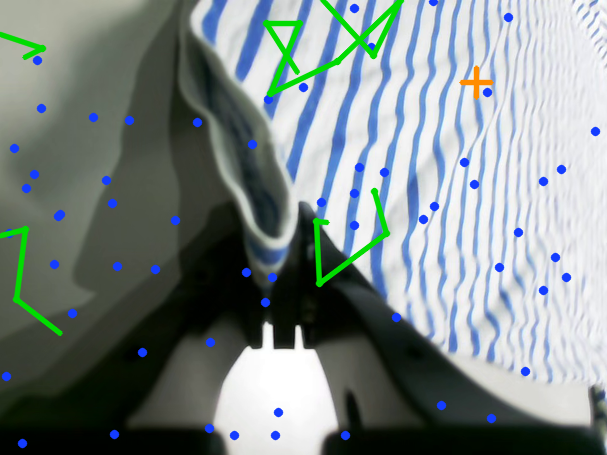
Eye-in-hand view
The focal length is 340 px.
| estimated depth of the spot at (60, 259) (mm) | 92 |
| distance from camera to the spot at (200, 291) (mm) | 75 |
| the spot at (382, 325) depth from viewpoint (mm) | 69 |
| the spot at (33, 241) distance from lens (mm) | 88 |
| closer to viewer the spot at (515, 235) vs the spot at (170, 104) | spot at (170, 104) |
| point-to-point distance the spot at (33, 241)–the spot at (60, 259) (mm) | 8 |
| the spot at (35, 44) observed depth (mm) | 90 |
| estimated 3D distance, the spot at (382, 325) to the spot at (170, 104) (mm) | 95 |
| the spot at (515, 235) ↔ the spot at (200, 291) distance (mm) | 251 |
